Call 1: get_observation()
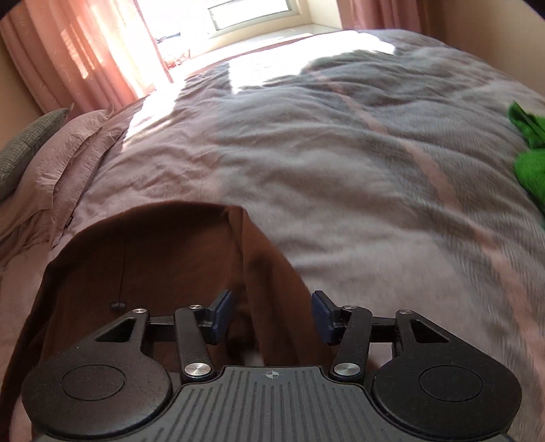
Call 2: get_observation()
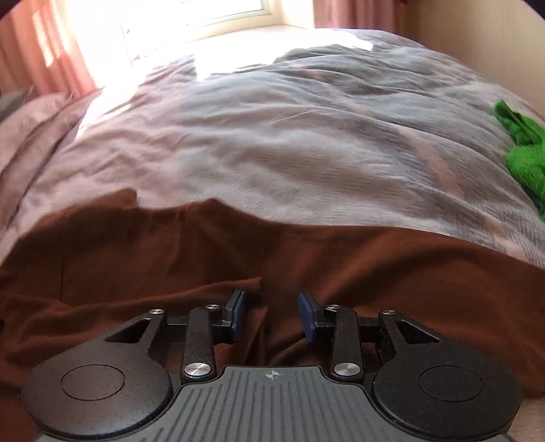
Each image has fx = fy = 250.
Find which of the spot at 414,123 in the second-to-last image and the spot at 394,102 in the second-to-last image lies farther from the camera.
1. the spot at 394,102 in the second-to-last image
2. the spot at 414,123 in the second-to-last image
1
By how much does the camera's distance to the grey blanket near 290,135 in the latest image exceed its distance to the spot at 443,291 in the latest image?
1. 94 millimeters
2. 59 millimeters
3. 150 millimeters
3
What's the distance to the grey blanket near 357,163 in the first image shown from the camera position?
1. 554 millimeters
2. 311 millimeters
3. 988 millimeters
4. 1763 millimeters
2
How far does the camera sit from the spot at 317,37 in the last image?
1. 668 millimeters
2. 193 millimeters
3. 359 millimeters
1
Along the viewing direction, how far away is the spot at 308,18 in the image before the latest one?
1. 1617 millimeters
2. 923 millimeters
1
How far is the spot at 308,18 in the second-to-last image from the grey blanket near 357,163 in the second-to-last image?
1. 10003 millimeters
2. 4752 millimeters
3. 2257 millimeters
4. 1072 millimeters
3
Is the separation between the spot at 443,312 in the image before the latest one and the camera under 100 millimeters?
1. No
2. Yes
1
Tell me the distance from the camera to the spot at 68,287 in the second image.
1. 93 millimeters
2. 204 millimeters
2
